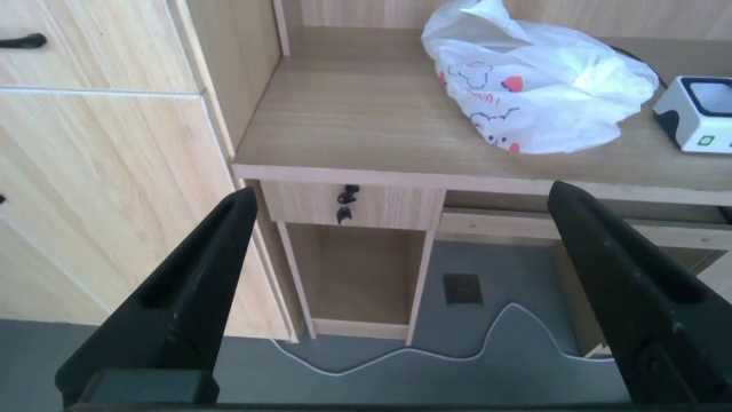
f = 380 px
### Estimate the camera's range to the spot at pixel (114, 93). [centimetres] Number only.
43.8

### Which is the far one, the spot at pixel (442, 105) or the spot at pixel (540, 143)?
spot at pixel (442, 105)

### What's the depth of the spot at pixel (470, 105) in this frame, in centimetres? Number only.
53.3

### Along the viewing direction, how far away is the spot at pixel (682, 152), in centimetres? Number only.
53.9

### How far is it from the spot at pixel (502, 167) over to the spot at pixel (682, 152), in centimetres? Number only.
27.4

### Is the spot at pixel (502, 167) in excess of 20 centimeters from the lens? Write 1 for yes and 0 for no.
1

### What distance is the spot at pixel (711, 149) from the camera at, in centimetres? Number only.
53.0

